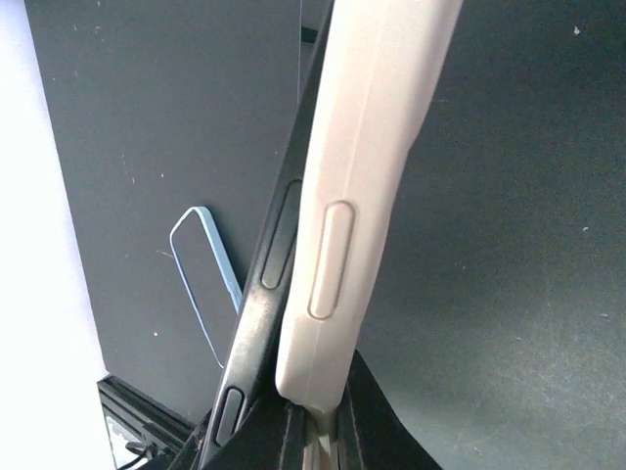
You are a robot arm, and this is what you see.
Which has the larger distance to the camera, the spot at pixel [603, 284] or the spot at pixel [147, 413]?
spot at pixel [147, 413]
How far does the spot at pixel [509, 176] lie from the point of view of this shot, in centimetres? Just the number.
18.4
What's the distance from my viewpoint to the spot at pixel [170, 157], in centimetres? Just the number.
39.1
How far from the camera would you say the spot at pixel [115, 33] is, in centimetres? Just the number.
42.0
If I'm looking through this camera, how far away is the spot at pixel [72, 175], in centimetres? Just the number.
60.5
